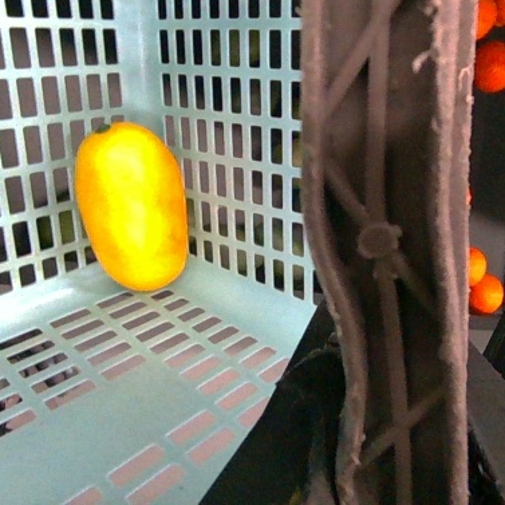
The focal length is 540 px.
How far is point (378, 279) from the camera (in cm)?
6.9
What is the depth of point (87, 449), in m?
0.229
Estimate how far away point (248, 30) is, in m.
0.295
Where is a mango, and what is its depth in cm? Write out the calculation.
Location: (131, 204)
Edge pixels: (115, 122), (149, 291)
Apparent span = sqrt((149 - 115)^2 + (291 - 122)^2) = 172 px
Physical span: about 10.3 cm
Distance = focal length * physical span / apparent span = 540 * 10.3 / 172 = 32.3 cm
